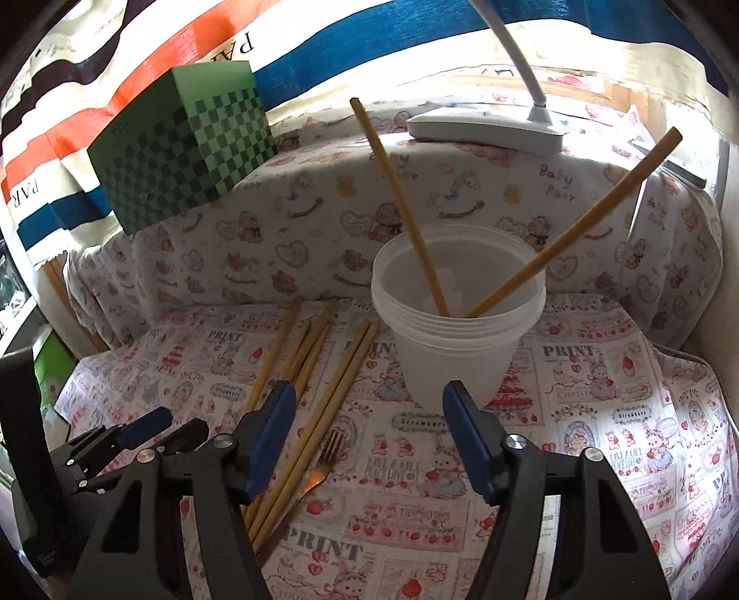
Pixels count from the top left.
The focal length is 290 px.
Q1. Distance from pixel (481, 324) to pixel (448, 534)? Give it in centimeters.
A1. around 12.7 centimeters

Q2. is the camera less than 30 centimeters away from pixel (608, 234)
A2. yes

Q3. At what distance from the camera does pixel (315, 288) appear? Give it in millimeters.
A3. around 296 millimeters

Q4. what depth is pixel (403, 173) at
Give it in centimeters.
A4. around 19.7 centimeters

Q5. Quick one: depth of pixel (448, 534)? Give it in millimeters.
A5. around 125 millimeters

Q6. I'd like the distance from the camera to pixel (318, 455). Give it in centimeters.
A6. around 18.0 centimeters

